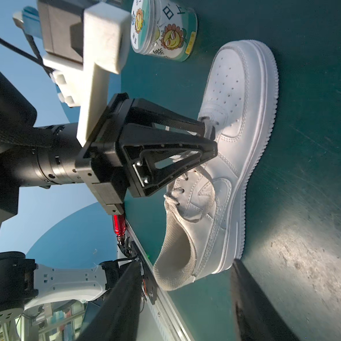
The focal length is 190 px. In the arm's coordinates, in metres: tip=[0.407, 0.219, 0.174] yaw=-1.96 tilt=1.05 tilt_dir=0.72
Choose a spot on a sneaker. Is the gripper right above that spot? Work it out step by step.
Sneaker: at (233, 150)
Spot straight below the gripper: (324, 209)
Error right in the picture ~ -0.064 m
Error up in the picture ~ 0.050 m
Picture right, in the arm's axes = (cos(yaw), sin(yaw)) = (cos(-1.96), sin(-1.96)) = (-0.379, -0.925)
Picture up, in the arm's axes = (-sin(yaw), cos(yaw)) = (0.925, -0.379)
Move = error right * picture right + error up * picture up = -0.064 * (-0.379, -0.925) + 0.050 * (0.925, -0.379) = (0.071, 0.040) m
New position = tip + move = (0.407, 0.219) + (0.071, 0.040) = (0.478, 0.259) m
Length of the move = sqrt(0.071**2 + 0.040**2) = 0.081 m
Lined up (within 0.02 m)? 0.081 >= 0.02, so no
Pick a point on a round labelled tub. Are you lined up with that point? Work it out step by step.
Round labelled tub: at (162, 29)
Spot straight below the gripper: (324, 209)
Error right in the picture ~ -0.190 m
Error up in the picture ~ 0.212 m
Picture right, in the arm's axes = (cos(yaw), sin(yaw)) = (cos(-1.96), sin(-1.96)) = (-0.379, -0.925)
Picture up, in the arm's axes = (-sin(yaw), cos(yaw)) = (0.925, -0.379)
Move = error right * picture right + error up * picture up = -0.190 * (-0.379, -0.925) + 0.212 * (0.925, -0.379) = (0.268, 0.095) m
New position = tip + move = (0.407, 0.219) + (0.268, 0.095) = (0.675, 0.314) m
Length of the move = sqrt(0.268**2 + 0.095**2) = 0.284 m
Lined up (within 0.02 m)? 0.284 >= 0.02, so no
